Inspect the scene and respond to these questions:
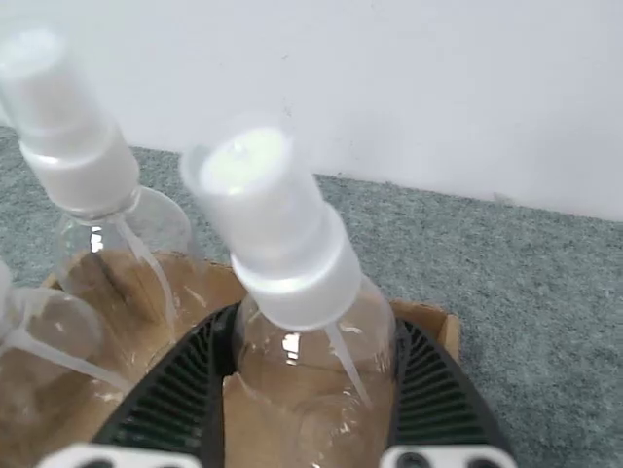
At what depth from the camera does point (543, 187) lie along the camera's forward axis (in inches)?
13.42

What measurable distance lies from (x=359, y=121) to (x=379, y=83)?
1.47 inches

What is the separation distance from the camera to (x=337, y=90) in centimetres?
33.4

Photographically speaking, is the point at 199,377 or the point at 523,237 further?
the point at 523,237

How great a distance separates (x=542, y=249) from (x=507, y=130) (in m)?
0.088

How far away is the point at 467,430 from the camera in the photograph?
0.083 m

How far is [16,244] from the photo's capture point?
0.346 meters

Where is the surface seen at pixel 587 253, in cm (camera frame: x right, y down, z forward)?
(18.3, 1.3, 30.3)

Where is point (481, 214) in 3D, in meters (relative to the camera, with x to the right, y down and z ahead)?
(0.120, -0.015, 0.328)

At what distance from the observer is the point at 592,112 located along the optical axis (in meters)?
0.287

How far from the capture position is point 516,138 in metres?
0.319

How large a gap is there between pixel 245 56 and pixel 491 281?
24.2cm

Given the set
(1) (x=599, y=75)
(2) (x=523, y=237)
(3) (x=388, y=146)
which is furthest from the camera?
(3) (x=388, y=146)

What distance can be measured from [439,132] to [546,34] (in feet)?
0.307

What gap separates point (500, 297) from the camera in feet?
0.894

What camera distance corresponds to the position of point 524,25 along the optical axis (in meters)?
0.264

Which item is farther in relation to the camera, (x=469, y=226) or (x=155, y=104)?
(x=155, y=104)

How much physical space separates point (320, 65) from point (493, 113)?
0.128 meters

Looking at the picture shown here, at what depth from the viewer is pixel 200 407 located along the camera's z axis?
90 mm

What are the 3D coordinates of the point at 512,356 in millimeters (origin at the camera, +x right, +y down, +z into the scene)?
(107, 68, 246)

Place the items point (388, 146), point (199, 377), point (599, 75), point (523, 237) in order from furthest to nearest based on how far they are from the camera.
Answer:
point (388, 146)
point (523, 237)
point (599, 75)
point (199, 377)

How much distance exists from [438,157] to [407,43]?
9.5cm

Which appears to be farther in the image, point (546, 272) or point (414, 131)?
point (414, 131)
